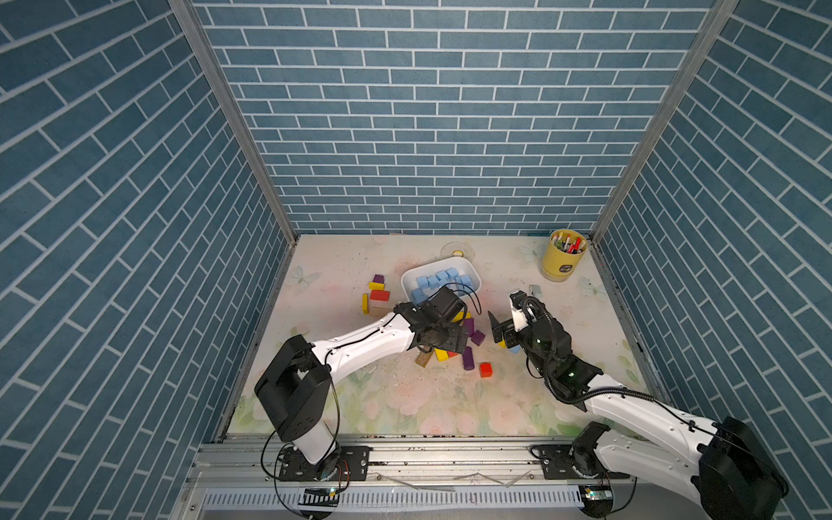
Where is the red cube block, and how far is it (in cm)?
(485, 368), 88.1 cm
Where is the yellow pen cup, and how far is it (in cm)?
(566, 247), 106.8 cm
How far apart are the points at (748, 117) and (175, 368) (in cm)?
133.5
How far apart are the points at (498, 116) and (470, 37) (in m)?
0.214
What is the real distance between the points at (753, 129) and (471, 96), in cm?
62.2
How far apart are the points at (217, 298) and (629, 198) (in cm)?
129.0
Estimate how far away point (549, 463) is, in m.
0.748
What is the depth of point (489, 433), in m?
0.812
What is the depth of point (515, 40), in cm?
76.7
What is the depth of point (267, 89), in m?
0.849
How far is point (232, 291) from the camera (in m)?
0.900
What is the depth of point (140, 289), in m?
0.615
